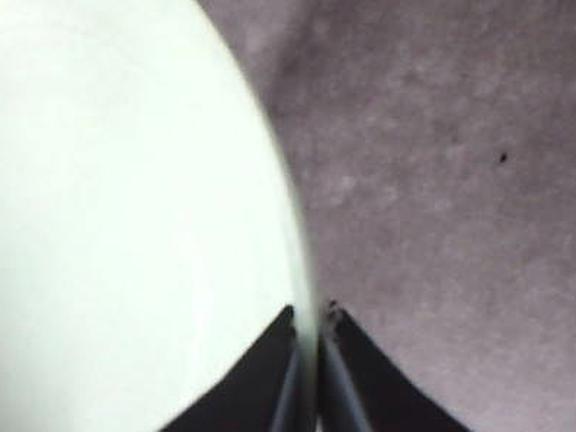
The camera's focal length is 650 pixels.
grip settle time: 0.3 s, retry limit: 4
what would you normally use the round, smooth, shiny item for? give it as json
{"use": "serving food"}
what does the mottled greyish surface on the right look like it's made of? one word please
stone
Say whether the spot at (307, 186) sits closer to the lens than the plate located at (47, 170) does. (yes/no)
No.
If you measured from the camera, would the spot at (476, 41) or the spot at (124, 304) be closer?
spot at (124, 304)
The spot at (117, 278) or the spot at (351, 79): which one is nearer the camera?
spot at (117, 278)
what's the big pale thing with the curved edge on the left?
it looks like a pale, whitish-green plate.
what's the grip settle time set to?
0.3 s
